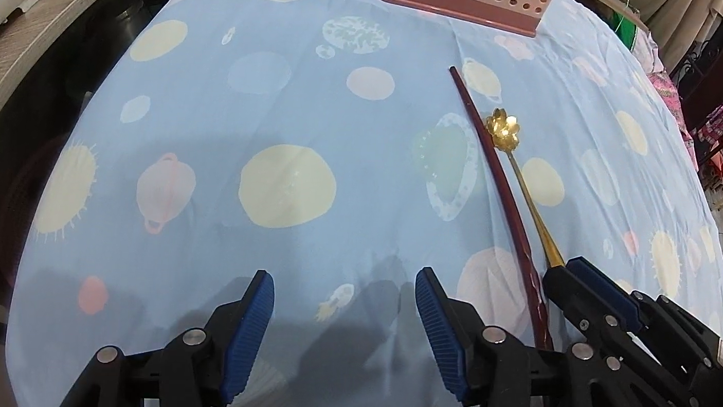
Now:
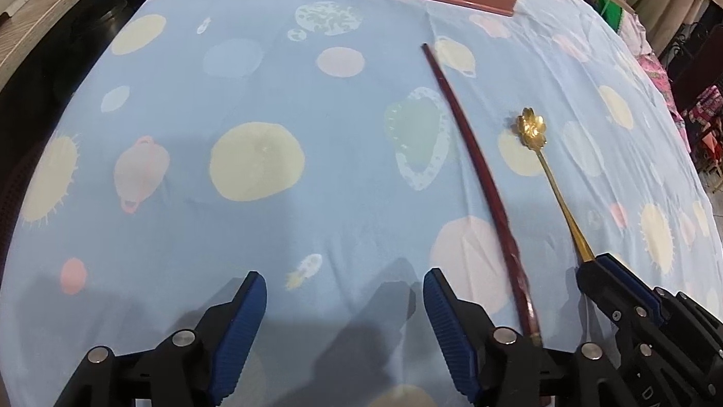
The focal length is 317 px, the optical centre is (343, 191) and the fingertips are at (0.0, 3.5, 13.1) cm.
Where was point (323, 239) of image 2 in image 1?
[354, 269]
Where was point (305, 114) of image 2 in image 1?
[336, 138]
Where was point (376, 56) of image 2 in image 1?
[405, 78]
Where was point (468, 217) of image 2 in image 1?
[493, 248]
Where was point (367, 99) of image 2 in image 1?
[398, 124]
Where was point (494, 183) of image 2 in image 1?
[518, 212]
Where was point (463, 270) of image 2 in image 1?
[487, 300]
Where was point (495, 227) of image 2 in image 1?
[517, 256]
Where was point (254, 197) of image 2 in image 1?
[285, 224]
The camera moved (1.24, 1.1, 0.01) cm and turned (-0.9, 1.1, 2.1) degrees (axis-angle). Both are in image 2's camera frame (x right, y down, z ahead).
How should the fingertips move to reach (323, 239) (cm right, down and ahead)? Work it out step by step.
Match in image 1: (354, 269)
Lens distortion: small
Corrected for the turn = (354, 269) rotated by (0.9, -1.1, -2.1) degrees = (351, 263)
Disparity in x = 351 - 323 = 28 px
Pixels from centre = 351 - 343 = 8 px
Depth = (focal length * move right - pixels from centre * move ahead) / disparity = (317 * 1.24 - 8 * 0.01) / 28 = (393.08 - 0.08) / 28 = 393 / 28 = 14.0 cm
Right of the camera = (x - centre x) * depth / focal length = (323 - 343) * 14.0 / 317 = -0.9 cm
Down from the camera = (y - centre y) * depth / focal length = (239 - 191) * 14.0 / 317 = 2.1 cm
From the fingertips = (right, down, depth) - fingertips = (-0.9, 2.1, 14.0) - (0.0, 3.5, 13.1) = (-0.9, -1.4, 0.9) cm
Between the fingers? maybe
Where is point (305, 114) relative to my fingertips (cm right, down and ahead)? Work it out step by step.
Match in image 1: (336, 138)
Lens distortion: small
Corrected for the turn = (336, 138) rotated by (0.9, -1.1, -2.1) degrees = (328, 133)
Disparity in x = 328 - 305 = 23 px
Pixels from centre = 328 - 343 = -15 px
Depth = (focal length * move right - pixels from centre * move ahead) / disparity = (317 * 1.24 - (-15) * 0.01) / 23 = (393.08 - (-0.15)) / 23 = 393.23 / 23 = 17.1 cm
Right of the camera ≈ -2.1 cm
Down from the camera ≈ -4.3 cm
From the fingertips = (right, down, depth) - fingertips = (-2.1, -4.3, 17.1) - (0.0, 3.5, 13.1) = (-2.1, -7.8, 4.0) cm
Between the fingers? no
